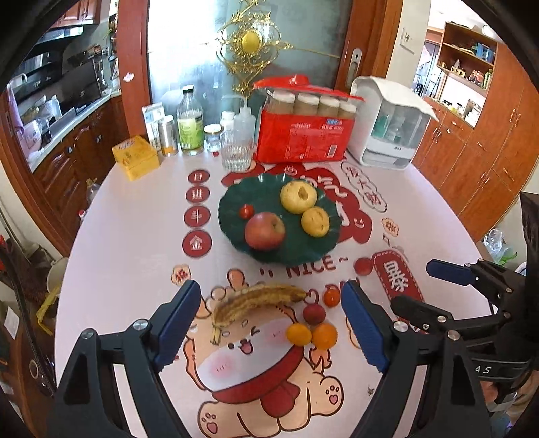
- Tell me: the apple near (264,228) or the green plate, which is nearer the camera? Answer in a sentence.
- In the comparison between the apple near (264,228) and the green plate, the closer to the camera is the apple.
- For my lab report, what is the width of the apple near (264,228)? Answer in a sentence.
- A gripper closing on the apple near (264,228) needs an opening of about 2.6in.
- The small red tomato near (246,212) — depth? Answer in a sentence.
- From where the picture was taken, the small red tomato near (246,212) is about 15.3in away.
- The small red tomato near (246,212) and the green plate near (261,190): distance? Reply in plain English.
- Straight-line distance, the small red tomato near (246,212) to the green plate near (261,190): 3.3in.
